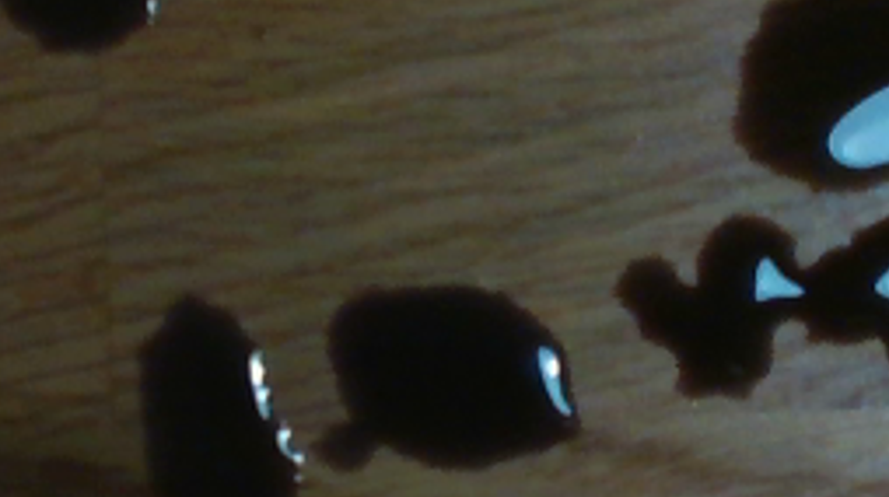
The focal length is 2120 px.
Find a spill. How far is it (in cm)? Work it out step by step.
Position in the image: (446, 369)
Edge pixels: (339, 383), (569, 369)
Apparent span = √((569 − 339)² + (383 − 369)²) = 230 px
True span ≈ 2.4 cm
Distance = focal length × true span / apparent span = 2120 × 2.4 / 230 = 22.1 cm
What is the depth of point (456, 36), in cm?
22.5
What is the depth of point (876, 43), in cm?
22.5
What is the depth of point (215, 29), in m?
0.23
